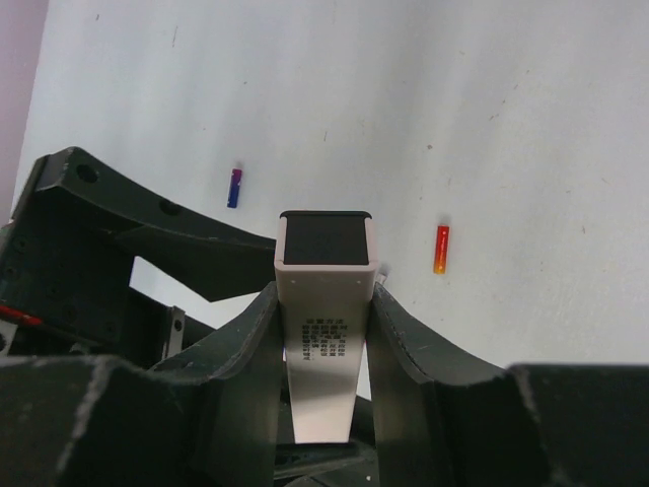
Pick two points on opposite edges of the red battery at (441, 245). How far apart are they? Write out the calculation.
Physical size ≈ 4.3 cm
Opposite edges: (439, 273), (443, 225)
Size in the image = √((443 − 439)² + (273 − 225)²) = 48 px
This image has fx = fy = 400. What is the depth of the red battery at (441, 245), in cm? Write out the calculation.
Depth = focal length × physical size / size in the image = 400 × 4.3 / 48 = 35.8 cm
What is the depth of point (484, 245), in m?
0.346
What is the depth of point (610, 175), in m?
0.310
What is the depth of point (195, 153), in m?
0.463
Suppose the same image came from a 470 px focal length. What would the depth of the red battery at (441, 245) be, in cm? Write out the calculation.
Depth = focal length × physical size / size in the image = 470 × 4.3 / 48 = 42.1 cm
